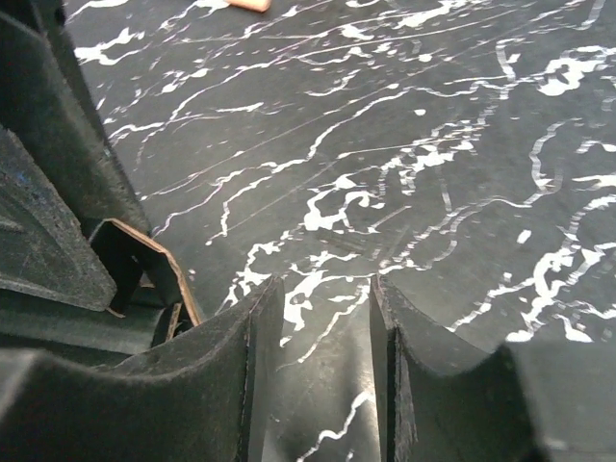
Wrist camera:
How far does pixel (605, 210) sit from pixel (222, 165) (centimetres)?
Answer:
23.2cm
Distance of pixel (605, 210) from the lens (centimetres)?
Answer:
23.5cm
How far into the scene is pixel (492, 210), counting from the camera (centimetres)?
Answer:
23.7cm
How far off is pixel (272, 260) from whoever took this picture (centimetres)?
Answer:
22.8cm
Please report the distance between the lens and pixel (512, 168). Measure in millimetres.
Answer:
248mm
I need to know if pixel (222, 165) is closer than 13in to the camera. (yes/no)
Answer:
yes
